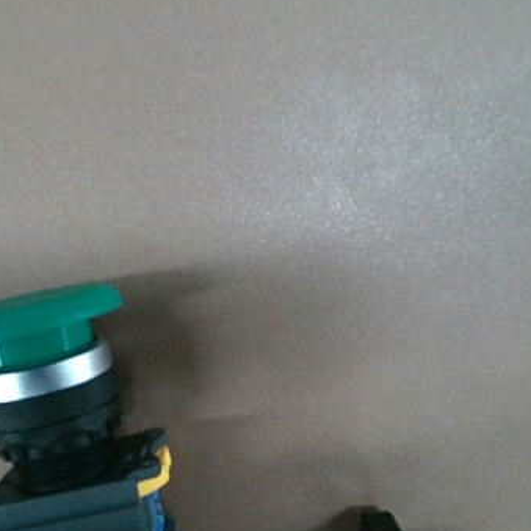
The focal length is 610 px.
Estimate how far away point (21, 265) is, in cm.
14.4
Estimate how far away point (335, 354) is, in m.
0.14
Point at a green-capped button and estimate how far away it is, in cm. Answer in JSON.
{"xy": [25, 332], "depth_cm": 12.5}
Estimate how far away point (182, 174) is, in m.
0.14
